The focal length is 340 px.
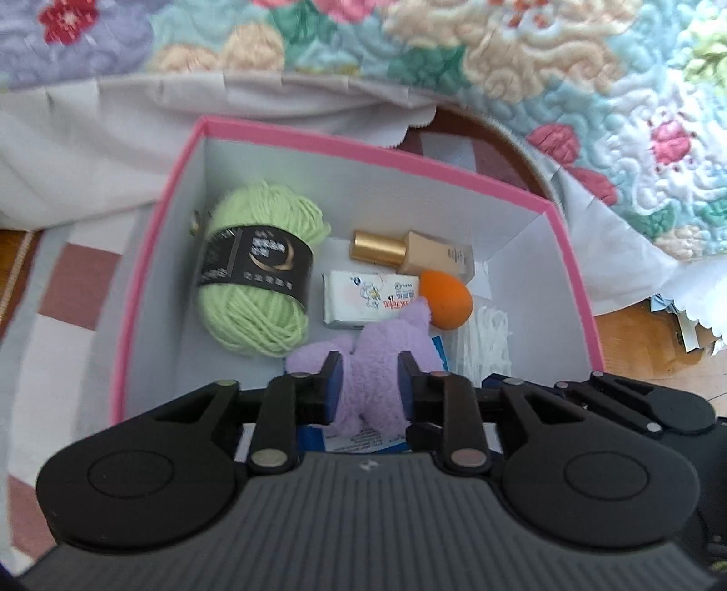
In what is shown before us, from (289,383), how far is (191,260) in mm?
167

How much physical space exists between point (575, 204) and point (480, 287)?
12.5 cm

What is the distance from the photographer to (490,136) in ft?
0.85

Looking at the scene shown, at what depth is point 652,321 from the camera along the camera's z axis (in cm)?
48.0

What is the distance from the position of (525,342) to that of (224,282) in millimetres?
242

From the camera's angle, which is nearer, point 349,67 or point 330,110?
point 349,67

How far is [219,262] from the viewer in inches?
7.17

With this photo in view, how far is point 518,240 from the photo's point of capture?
0.959ft

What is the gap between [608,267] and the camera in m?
0.29

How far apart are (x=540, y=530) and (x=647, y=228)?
32.0 centimetres

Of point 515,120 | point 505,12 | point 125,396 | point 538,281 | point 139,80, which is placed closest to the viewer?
point 125,396

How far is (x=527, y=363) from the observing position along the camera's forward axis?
0.863 feet

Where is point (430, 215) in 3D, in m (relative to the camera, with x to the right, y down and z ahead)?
(0.052, -0.052, 0.269)

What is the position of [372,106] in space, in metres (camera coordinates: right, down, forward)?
(0.006, -0.152, 0.271)

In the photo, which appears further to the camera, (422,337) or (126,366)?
(422,337)

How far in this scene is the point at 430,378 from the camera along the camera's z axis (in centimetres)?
10.7

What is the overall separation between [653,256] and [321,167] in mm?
330

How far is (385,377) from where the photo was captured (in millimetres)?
194

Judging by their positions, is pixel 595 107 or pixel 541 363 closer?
pixel 595 107

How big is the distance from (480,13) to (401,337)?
21.2 centimetres

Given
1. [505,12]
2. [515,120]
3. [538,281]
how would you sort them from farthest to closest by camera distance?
[538,281] → [515,120] → [505,12]

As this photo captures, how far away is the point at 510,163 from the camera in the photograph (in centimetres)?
26.7

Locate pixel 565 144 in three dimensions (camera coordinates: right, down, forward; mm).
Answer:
(159, -108, 221)
